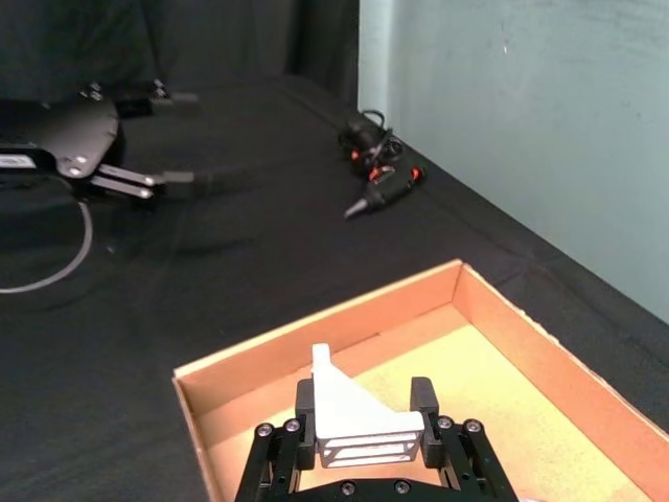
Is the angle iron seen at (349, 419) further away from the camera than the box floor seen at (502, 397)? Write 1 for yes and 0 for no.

0

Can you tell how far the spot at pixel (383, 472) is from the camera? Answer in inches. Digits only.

8.6

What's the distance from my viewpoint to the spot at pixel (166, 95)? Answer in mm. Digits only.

295

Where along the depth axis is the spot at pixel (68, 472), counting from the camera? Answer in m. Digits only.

0.213

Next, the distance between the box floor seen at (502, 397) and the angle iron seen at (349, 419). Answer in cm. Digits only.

15.4

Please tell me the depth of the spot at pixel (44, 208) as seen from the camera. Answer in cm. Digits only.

38.6

